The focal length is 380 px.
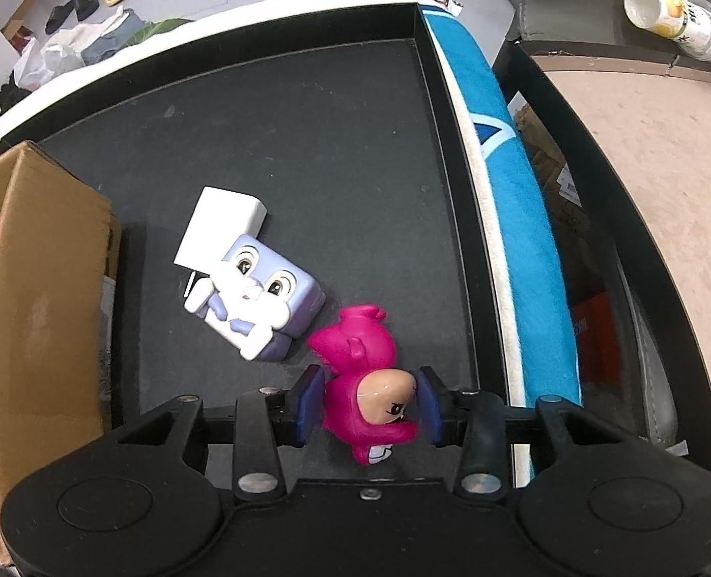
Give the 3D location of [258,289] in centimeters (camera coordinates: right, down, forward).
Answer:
(-4.2, 0.0, 16.0)

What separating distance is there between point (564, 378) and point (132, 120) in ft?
1.145

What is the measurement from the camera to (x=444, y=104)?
19.6cm

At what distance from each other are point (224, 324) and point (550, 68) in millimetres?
322

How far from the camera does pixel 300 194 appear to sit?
0.700 ft

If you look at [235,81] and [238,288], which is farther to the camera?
[235,81]

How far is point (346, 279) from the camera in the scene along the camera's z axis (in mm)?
200

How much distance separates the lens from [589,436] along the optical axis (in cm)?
7.1

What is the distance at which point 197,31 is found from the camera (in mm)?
268

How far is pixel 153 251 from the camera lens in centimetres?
21.5

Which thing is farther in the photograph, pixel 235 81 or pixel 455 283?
pixel 235 81

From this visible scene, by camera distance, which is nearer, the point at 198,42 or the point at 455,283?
the point at 455,283

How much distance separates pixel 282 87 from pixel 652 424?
0.342 meters

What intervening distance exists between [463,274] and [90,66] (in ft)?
1.377

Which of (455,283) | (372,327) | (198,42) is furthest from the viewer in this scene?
(198,42)

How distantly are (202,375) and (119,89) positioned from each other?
245 mm

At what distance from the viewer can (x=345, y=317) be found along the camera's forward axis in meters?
0.158

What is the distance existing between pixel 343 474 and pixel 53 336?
16.2cm

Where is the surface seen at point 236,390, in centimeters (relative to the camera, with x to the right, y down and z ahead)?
(-6.4, 5.4, 19.1)

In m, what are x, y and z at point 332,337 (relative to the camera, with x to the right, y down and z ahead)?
(-0.009, 0.019, 0.146)

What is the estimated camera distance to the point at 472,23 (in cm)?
88.9

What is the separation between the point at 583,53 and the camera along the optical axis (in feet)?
0.807

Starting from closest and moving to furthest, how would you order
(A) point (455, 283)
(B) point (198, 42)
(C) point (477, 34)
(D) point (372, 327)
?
(D) point (372, 327) → (A) point (455, 283) → (B) point (198, 42) → (C) point (477, 34)
